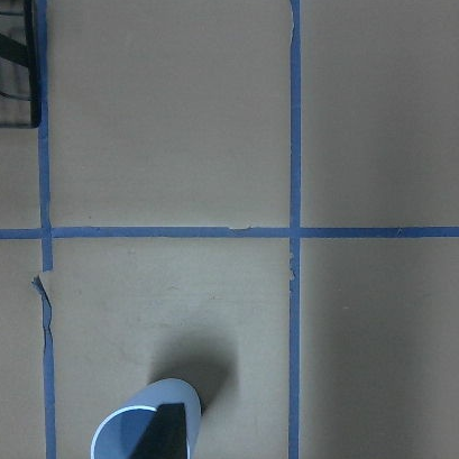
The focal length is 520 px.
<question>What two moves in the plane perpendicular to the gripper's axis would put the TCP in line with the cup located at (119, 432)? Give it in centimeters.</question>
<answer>left 17.1 cm, down 14.9 cm</answer>
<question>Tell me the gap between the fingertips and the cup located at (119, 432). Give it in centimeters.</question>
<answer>~35.4 cm</answer>
